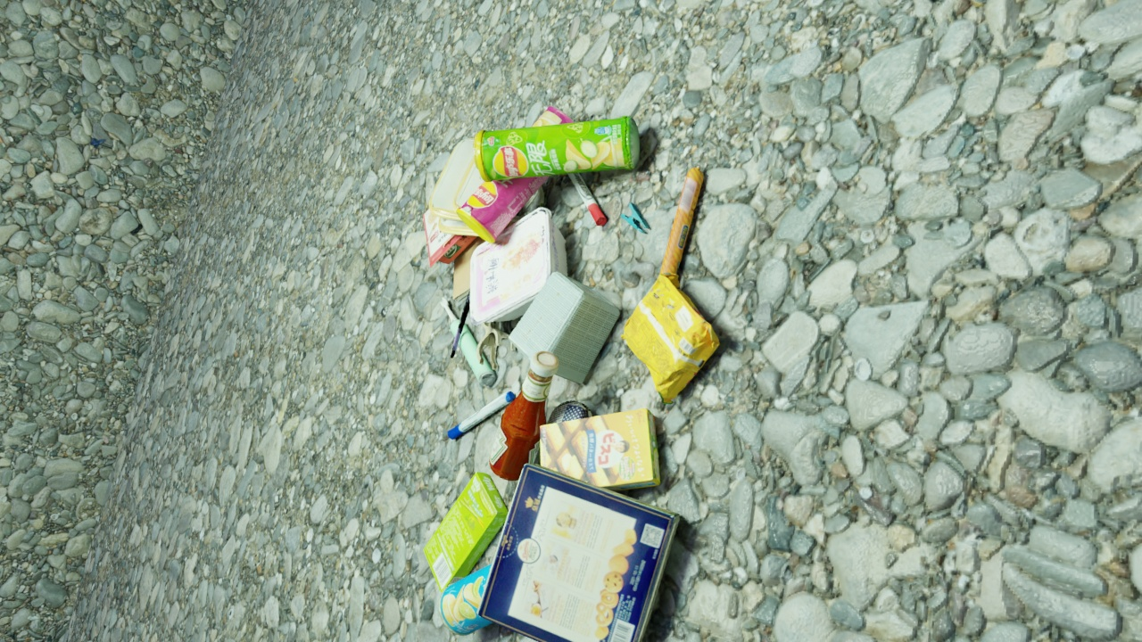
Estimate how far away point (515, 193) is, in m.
1.16
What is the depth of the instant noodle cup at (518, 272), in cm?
119.2
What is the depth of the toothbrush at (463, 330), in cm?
129.2
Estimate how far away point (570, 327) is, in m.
1.02
